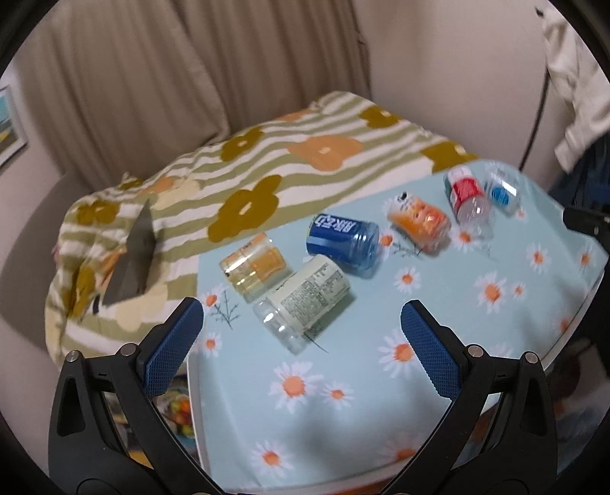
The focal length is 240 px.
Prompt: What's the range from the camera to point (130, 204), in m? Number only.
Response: 0.853

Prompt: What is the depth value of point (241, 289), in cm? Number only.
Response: 30.3

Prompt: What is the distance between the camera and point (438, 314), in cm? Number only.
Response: 24.7

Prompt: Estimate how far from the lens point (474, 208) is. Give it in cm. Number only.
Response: 28.3

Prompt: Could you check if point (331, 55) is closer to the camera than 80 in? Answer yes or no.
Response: yes

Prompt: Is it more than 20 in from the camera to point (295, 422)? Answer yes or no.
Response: no

